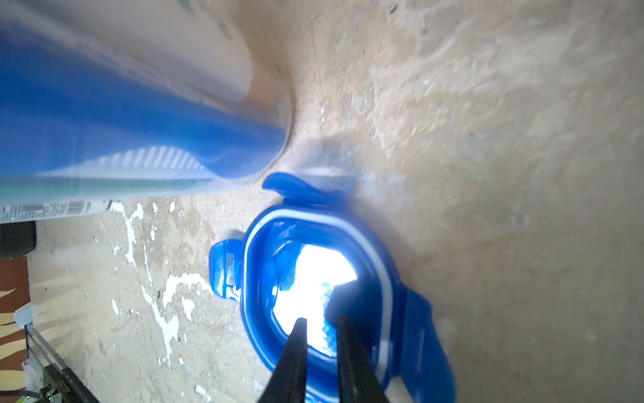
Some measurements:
How far away from the viewer does the blue tube near (139, 122) sit, in inches? Just the number.
=> 2.4
Which sits closer to the camera, pixel (126, 246) or pixel (466, 339), in this frame?
=> pixel (466, 339)
What's the distance from my viewpoint to pixel (439, 119), in inches? Just the number.
=> 3.1
Depth to pixel (338, 296), please. Use inches. Just the number.
=> 3.9
Quick one: pixel (208, 217) or pixel (299, 112), which is farther out from the camera?
=> pixel (208, 217)
Camera distance of pixel (344, 100), in inches? Just the number.
=> 3.8
How far is pixel (338, 296) to pixel (466, 339), in inches? Just the number.
=> 1.9
